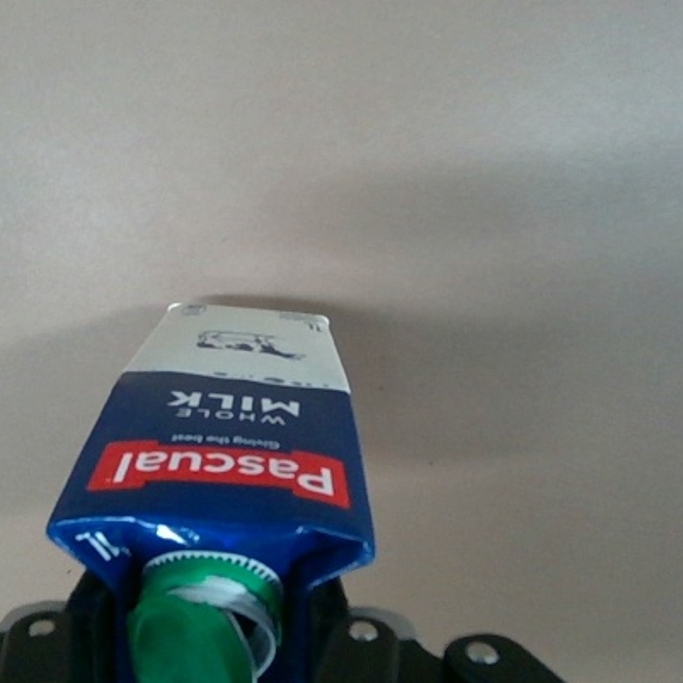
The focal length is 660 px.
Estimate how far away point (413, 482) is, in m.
0.37
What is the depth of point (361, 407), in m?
0.36
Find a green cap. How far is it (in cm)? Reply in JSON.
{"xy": [189, 656], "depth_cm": 12.4}
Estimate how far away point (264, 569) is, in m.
0.14
